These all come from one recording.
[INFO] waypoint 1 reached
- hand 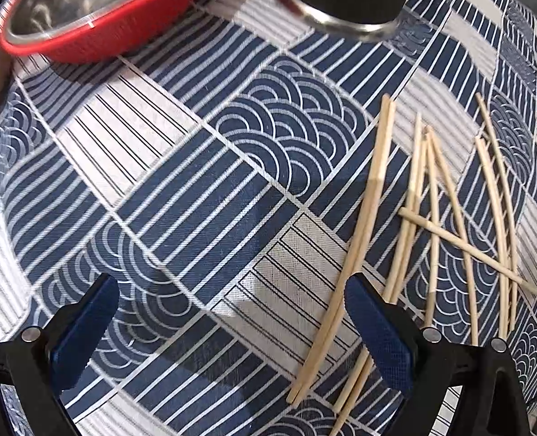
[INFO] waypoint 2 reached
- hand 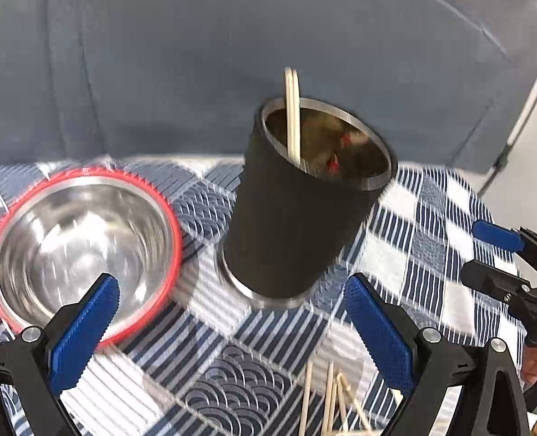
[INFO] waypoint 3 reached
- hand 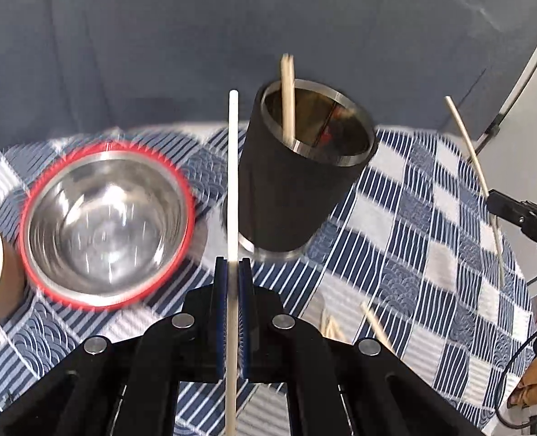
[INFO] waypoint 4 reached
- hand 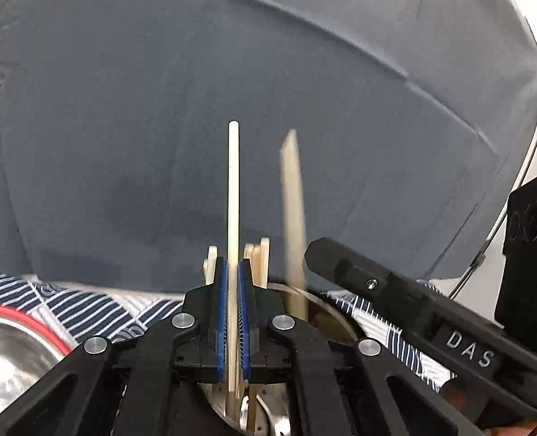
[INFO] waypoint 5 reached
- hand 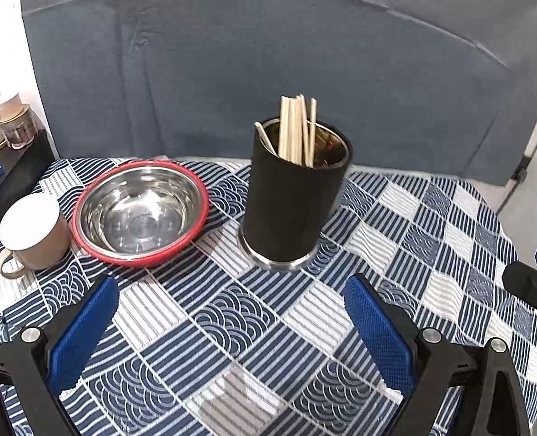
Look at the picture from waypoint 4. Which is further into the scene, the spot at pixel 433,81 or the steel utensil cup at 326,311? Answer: The spot at pixel 433,81.
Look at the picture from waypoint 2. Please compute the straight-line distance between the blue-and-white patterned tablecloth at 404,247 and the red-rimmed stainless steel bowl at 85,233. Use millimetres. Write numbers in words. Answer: Three hundred ninety-nine millimetres.
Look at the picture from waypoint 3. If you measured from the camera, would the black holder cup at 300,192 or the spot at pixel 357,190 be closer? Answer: The black holder cup at 300,192.
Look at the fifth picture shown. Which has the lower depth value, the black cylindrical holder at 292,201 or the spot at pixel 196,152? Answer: The black cylindrical holder at 292,201.
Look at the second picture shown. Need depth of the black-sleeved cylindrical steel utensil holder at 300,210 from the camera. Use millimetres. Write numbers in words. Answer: One hundred seventy-three millimetres.
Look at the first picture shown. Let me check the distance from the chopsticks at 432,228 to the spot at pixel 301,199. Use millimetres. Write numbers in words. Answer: Eighty-five millimetres.
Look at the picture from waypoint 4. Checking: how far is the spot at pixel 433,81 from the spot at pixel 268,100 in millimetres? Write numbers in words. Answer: Two hundred seven millimetres.
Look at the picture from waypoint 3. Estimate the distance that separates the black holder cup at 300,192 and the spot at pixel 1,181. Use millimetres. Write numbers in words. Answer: Three hundred ninety-eight millimetres.
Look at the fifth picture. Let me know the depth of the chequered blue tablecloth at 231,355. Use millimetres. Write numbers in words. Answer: Two hundred eighty millimetres.
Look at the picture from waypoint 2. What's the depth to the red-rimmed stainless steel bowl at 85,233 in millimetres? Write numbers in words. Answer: Two hundred thirty-three millimetres.
